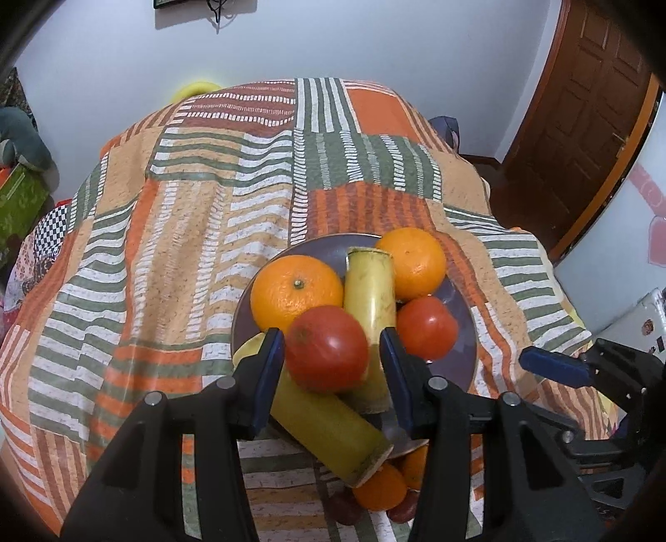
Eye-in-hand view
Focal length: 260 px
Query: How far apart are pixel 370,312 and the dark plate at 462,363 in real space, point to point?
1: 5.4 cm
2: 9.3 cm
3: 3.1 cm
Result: 2
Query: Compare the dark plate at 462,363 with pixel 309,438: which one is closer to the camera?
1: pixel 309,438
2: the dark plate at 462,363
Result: 1
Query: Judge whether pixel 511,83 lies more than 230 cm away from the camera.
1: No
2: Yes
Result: 1
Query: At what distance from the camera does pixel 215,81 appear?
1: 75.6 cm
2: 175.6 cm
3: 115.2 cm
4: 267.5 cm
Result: 1
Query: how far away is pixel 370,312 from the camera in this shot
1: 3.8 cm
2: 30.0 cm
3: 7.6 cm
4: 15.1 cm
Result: 4
